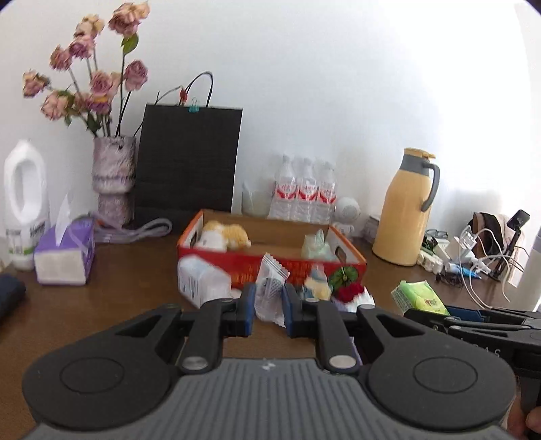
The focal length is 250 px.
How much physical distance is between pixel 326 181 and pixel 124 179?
0.56 meters

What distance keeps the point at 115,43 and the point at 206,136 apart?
0.48 m

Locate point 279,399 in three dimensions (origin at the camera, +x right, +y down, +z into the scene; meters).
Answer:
(0.002, 0.038, 0.046)

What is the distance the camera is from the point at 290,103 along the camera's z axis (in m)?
0.67

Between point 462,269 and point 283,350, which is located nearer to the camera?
point 283,350

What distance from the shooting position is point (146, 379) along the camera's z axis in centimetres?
4.8

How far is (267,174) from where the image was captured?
72.5 centimetres

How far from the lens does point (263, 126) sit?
67.9 centimetres

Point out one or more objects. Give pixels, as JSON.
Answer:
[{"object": "crinkly sachet", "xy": [270, 291]}]

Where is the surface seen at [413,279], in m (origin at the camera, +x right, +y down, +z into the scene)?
(0.357, 0.129, 0.547)

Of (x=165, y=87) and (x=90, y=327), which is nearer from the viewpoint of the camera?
(x=90, y=327)

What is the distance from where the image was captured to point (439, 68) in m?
0.67

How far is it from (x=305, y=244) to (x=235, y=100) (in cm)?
43.7

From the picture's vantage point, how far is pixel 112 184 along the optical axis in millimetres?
551

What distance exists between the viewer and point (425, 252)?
662 millimetres

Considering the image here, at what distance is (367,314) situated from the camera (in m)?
0.09

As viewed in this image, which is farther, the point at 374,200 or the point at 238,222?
the point at 374,200

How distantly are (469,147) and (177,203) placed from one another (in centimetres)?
114.4
